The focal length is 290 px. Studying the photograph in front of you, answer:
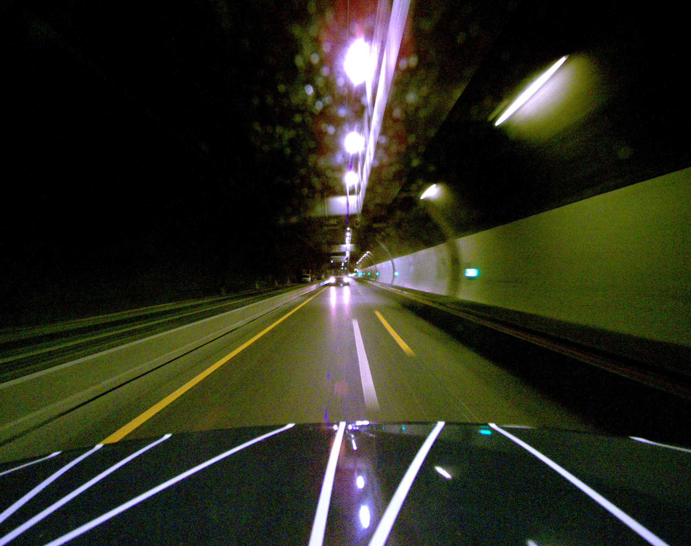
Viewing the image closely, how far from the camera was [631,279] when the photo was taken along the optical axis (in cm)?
602

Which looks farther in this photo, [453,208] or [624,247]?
[453,208]

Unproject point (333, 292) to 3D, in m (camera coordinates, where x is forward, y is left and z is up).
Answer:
(25.86, 1.10, -1.72)

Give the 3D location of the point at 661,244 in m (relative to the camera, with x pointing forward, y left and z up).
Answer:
(5.42, -5.83, 0.52)

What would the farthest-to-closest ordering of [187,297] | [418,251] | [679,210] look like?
[418,251], [187,297], [679,210]

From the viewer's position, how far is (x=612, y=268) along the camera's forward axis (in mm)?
6470

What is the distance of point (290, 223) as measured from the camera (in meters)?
20.0

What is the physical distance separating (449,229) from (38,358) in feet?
50.9

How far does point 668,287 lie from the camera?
209 inches

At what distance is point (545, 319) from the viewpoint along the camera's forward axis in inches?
325

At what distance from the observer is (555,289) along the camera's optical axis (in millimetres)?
8183

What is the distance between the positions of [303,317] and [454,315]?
557cm

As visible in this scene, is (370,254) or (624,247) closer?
(624,247)

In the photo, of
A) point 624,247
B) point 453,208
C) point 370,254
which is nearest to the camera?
point 624,247

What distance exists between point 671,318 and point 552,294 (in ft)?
10.0

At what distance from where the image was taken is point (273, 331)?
8798mm

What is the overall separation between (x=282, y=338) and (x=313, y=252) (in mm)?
60685

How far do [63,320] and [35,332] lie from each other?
57.3 inches

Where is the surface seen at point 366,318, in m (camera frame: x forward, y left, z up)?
(10.33, -0.76, -1.62)

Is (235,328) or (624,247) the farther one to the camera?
(235,328)

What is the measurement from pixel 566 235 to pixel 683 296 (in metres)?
2.95

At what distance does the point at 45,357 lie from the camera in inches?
258

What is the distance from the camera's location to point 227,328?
7966 mm
